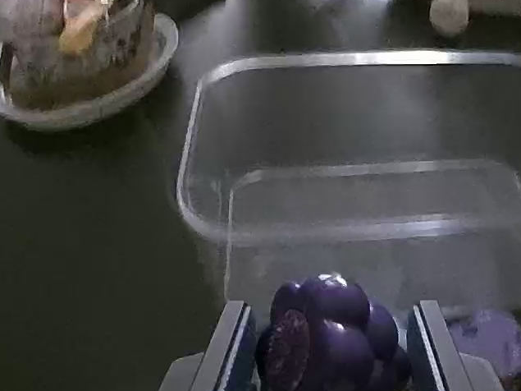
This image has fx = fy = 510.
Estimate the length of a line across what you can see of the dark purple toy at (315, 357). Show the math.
Real span ≈ 3.1 cm
Opposite edges: (260, 376), (397, 330)
Span in the image = sqrt((397 - 260)^2 + (376 - 330)^2) = 145 px
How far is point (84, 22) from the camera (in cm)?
39.3
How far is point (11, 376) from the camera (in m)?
0.251
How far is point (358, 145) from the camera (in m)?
0.375
